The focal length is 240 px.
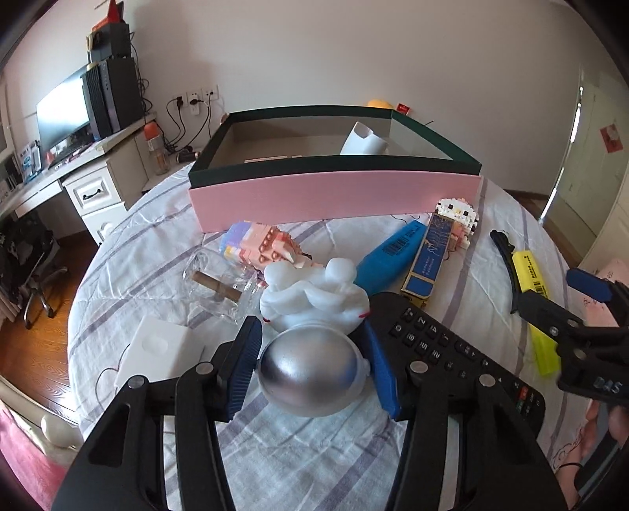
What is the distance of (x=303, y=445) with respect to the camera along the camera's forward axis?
0.297 feet

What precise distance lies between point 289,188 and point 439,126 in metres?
1.619

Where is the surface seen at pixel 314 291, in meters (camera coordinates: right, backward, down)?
(0.002, -0.096, 0.013)

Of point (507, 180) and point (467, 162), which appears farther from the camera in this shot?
point (507, 180)

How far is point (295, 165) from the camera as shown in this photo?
177 millimetres

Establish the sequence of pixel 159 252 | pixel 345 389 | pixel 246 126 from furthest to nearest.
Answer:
1. pixel 246 126
2. pixel 159 252
3. pixel 345 389

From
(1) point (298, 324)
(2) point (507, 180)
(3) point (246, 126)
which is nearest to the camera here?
(1) point (298, 324)

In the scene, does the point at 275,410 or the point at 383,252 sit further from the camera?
the point at 383,252

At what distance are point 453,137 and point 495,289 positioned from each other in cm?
170.4

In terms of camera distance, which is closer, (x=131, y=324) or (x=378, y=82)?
(x=131, y=324)

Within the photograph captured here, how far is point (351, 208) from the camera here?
0.692 feet

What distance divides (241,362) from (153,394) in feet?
0.119

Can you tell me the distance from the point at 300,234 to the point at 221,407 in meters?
0.155

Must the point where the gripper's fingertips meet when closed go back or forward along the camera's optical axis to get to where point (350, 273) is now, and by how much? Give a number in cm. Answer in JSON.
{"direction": "back", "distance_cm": 2.6}

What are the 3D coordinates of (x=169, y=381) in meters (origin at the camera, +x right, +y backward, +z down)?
(-0.051, -0.070, 0.045)

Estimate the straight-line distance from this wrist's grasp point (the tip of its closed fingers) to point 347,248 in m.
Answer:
0.078

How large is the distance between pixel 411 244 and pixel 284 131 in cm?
29.9

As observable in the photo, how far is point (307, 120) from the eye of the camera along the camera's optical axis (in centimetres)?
35.4

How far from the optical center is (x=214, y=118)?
1.064 m

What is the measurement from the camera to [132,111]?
2.497 feet

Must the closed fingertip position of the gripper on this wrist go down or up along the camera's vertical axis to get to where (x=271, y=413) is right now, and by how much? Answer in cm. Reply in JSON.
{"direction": "down", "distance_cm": 4.2}

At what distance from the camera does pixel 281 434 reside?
0.094m

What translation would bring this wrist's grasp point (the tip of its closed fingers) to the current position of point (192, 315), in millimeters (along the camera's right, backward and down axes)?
(-76, -12, 2)

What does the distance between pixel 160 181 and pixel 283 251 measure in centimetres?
110.7

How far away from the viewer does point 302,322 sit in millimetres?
103

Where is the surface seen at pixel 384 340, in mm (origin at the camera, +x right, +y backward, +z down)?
(31, -92, 34)

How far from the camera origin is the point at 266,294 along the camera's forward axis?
0.338ft
